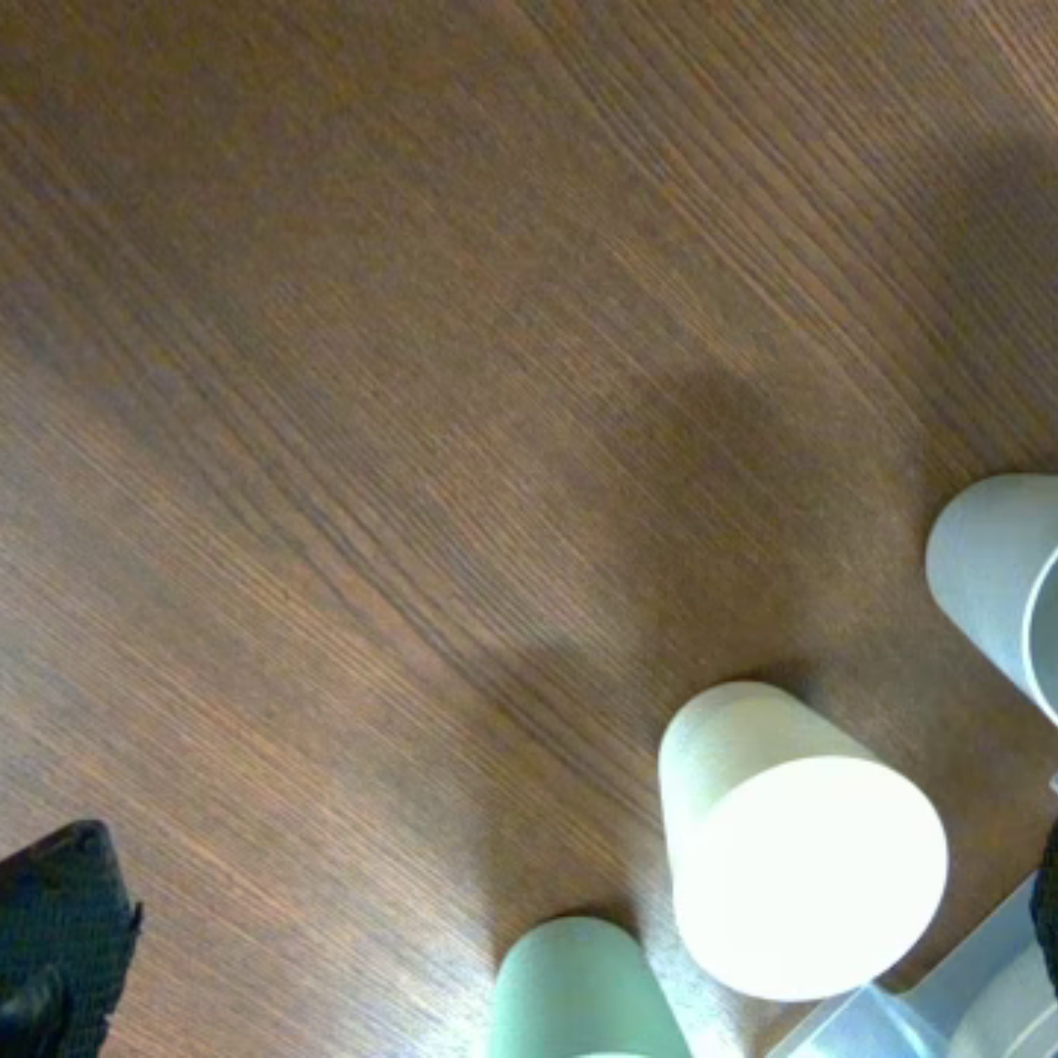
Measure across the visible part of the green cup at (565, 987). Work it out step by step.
True size ≈ 5.7 cm
Endpoints: (495, 987), (659, 987)
Size in the image = 659 - 495 = 164 px
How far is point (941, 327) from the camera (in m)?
0.321
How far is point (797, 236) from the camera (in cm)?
30.8
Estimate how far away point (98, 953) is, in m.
0.090
